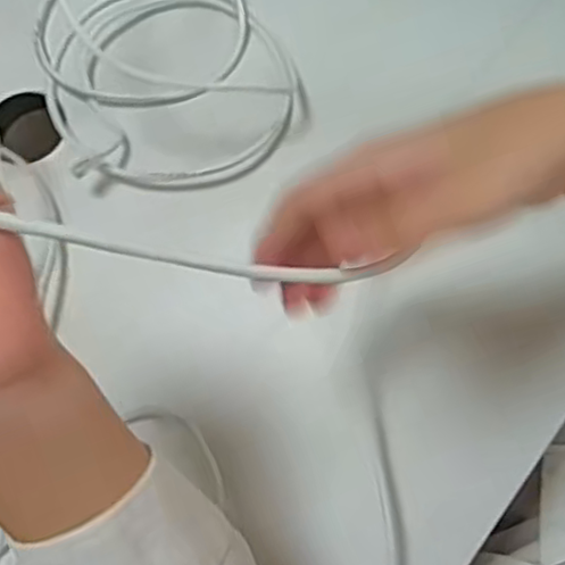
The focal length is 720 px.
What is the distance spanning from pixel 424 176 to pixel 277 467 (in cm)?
25.5

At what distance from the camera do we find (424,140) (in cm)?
28.6

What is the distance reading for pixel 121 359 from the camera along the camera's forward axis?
50.5 centimetres

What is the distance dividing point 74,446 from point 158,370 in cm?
20.5

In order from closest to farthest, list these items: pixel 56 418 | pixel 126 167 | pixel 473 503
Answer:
pixel 56 418
pixel 473 503
pixel 126 167

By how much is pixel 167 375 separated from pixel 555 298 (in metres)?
0.261

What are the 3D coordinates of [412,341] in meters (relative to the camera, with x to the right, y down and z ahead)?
(0.086, 0.040, 0.469)

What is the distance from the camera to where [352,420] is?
0.471 m

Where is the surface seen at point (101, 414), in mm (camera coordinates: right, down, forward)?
(-68, 52, 297)

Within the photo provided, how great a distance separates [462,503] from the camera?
450 millimetres

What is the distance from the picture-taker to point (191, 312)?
1.620 ft

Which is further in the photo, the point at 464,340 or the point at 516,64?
the point at 516,64

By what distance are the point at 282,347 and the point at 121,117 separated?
22.1 cm

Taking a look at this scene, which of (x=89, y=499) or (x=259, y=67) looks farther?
(x=259, y=67)

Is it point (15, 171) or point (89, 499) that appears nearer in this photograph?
point (89, 499)

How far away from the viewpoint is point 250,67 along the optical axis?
0.560 metres

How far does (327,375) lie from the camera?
47.4 cm

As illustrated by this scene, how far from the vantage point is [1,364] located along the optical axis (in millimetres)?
263

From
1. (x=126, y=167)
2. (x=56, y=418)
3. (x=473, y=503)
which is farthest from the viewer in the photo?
(x=126, y=167)

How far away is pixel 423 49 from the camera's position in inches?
22.89

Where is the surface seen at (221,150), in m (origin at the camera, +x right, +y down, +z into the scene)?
(-0.040, -0.093, 0.534)

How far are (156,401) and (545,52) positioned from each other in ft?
1.315

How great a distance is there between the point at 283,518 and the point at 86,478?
0.654 ft
